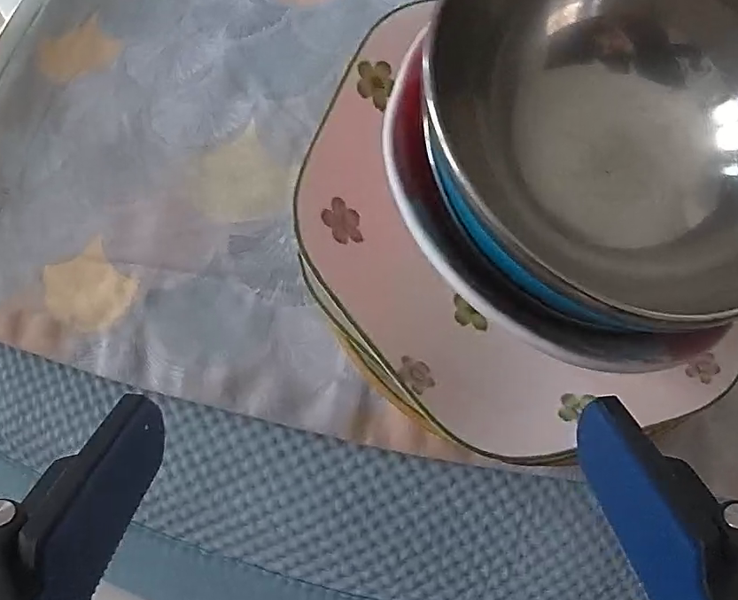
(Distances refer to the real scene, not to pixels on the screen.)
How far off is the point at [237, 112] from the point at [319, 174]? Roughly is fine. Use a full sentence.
Between the point at [319, 174] and the point at [237, 112], the distance is 3 inches.
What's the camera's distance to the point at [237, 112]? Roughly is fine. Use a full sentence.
In camera coordinates, the point at [237, 112] has a depth of 10 inches.
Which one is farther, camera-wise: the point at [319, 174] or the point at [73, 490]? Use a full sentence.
Of the two, the point at [319, 174] and the point at [73, 490], the farther is the point at [319, 174].
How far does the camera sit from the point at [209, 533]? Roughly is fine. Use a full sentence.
The point at [209, 533] sits 8 inches from the camera.
